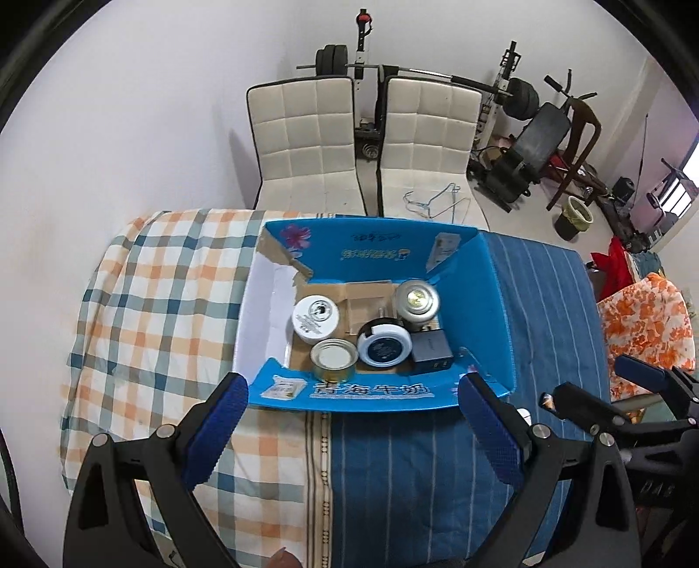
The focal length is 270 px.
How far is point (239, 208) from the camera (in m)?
1.168
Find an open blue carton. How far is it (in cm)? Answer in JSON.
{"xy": [385, 396], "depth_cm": 30.2}
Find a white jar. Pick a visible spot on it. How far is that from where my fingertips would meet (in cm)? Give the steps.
Where the fingertips would meet: pixel (351, 366), depth ≈ 13.1 cm
White jar: pixel (316, 318), depth ≈ 38.3 cm
Ahead = object depth - fingertip depth = 38.3 - 13.1 = 25.2 cm
Right of the fingertips ≈ -5.2 cm
Down from the fingertips ≈ -0.4 cm
Straight-line distance = sqrt(ahead^2 + right^2 + down^2) = sqrt(25.2^2 + (-5.2)^2 + (-0.4)^2) = 25.7 cm
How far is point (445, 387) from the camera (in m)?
0.317
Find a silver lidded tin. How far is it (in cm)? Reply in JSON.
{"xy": [417, 302], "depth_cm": 37.6}
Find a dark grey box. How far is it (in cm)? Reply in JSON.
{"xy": [430, 350], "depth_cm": 36.1}
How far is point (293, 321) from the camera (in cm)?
38.0
